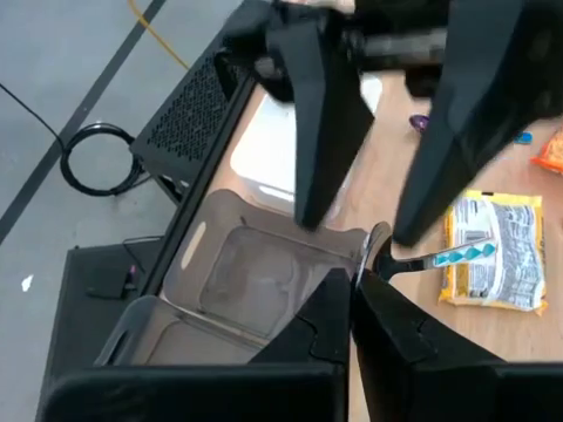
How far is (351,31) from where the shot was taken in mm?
153

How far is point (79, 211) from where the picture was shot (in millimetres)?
1571

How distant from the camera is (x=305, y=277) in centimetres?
46.3

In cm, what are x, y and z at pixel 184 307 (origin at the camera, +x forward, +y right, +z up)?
(41.7, -10.3, -10.4)

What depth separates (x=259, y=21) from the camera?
6.35 inches

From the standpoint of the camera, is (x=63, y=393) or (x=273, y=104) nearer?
(x=63, y=393)

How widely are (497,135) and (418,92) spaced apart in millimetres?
55

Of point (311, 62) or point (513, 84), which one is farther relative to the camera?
point (311, 62)

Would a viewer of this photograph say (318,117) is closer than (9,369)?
Yes

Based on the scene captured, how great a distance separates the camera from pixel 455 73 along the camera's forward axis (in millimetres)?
109

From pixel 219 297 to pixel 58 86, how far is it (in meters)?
1.895

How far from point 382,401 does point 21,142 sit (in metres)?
2.095

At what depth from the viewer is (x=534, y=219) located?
17.12 inches

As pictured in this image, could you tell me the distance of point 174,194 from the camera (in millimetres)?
1107

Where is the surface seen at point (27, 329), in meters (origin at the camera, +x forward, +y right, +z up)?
(1.378, -0.882, -0.415)

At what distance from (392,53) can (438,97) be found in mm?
50

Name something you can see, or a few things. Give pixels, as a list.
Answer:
- spoon (460, 251)

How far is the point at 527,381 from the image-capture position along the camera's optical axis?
3.3 cm
